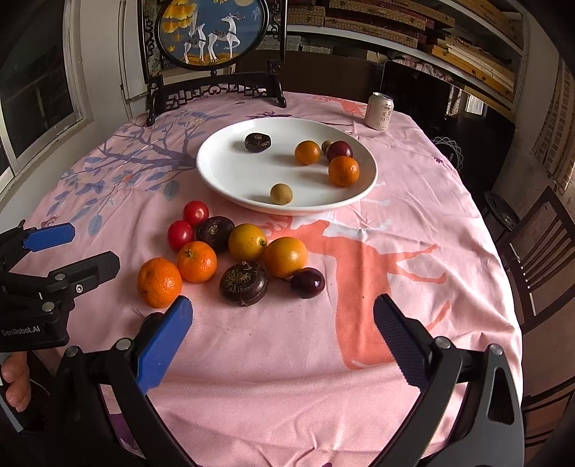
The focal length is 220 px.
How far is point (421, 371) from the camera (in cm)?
5.7
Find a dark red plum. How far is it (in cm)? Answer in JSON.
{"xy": [340, 150], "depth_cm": 29.5}
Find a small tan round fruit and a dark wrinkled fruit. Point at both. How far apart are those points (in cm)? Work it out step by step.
Small tan round fruit: at (281, 194), depth: about 24.1 cm
Dark wrinkled fruit: at (257, 142), depth: about 32.0 cm
Gap across the image: about 10.5 cm
Depth gap = 32.0 - 24.1 = 7.9 cm
Straight-line distance = sqrt(gap across the image^2 + depth gap^2) = sqrt(10.5^2 + 7.9^2) = 13.1 cm
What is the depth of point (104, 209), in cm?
24.8
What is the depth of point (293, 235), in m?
0.235
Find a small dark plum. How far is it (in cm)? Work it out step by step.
Position in the image: (307, 282)
Edge pixels: (296, 271), (319, 294)
Span in pixels = sqrt((319 - 296)^2 + (294 - 271)^2) = 33 px
Actual span: about 2.6 cm
Distance = focal length * actual span / span in pixels = 220 * 2.6 / 33 = 17.3 cm
